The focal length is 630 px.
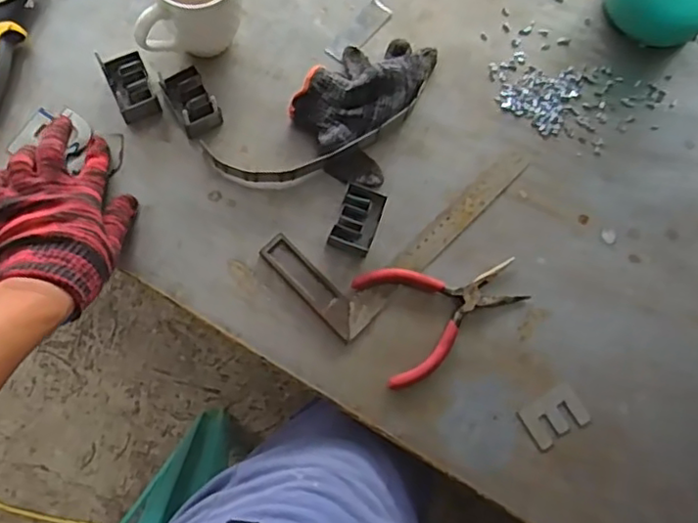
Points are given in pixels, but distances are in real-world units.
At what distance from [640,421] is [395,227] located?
0.883 ft

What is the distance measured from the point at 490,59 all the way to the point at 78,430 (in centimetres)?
103.6

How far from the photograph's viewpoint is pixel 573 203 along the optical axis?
614 millimetres

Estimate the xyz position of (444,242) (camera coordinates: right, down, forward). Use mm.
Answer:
(86, -18, 590)

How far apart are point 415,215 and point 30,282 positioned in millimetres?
336

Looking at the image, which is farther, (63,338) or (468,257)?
(63,338)

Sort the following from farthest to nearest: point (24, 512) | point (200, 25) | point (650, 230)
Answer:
point (24, 512) → point (650, 230) → point (200, 25)

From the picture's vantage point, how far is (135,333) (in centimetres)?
126.7

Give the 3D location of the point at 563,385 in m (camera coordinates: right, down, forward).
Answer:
(0.185, 0.108, 0.576)

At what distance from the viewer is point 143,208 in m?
0.570

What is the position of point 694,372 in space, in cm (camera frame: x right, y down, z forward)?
(30.2, 9.7, 59.1)

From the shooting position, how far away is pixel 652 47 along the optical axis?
0.659 m

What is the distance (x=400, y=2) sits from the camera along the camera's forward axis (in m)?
0.641

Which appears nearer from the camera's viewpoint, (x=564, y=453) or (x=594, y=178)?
(x=564, y=453)

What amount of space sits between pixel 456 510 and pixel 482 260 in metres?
0.804

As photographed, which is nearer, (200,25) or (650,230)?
(200,25)

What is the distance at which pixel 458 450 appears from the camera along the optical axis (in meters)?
0.552

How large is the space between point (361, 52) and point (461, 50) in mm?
101

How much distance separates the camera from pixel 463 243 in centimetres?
59.1

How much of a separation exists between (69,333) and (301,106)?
90.3cm

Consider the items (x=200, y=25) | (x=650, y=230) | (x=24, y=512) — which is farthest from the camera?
(x=24, y=512)

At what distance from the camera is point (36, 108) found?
1.871 feet

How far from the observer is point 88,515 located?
1.186 m
